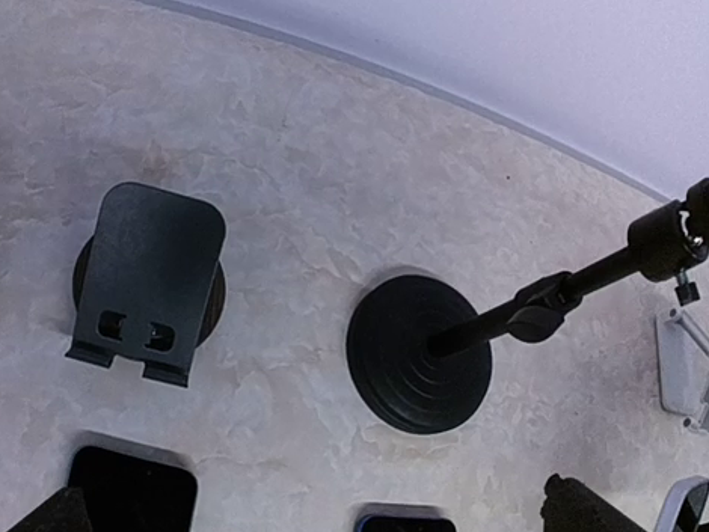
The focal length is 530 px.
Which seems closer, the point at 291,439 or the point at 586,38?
the point at 291,439

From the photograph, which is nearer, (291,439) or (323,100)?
(291,439)

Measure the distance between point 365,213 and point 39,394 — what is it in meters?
0.259

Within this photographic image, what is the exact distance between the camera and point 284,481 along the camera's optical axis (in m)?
0.296

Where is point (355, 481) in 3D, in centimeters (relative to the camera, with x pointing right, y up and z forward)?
(0.2, -13.4, 31.5)

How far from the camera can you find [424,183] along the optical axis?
44.0cm

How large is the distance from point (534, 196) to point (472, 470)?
27.2 centimetres

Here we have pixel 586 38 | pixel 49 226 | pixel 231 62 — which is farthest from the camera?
pixel 586 38

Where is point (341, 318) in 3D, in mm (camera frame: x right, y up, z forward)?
(-8, -35, 356)

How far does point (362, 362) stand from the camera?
337mm

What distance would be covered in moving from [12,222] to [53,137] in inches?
2.70

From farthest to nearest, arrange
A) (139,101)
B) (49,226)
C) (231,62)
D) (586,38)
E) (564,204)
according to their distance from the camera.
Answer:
(564,204) > (586,38) > (231,62) > (139,101) > (49,226)

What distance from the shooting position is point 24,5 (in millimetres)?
340

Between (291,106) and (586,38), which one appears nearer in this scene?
(291,106)

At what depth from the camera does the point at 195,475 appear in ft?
0.906

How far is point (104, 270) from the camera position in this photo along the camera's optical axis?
259 millimetres

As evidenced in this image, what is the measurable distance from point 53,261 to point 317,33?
322 millimetres

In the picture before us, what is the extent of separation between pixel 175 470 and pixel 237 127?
245mm

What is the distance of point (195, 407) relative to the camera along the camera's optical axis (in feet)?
0.955

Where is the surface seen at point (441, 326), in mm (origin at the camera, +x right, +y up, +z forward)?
(60, -41, 362)

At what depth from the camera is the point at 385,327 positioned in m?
0.350

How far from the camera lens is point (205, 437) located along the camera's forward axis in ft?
0.943

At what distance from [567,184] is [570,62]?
12.8 cm
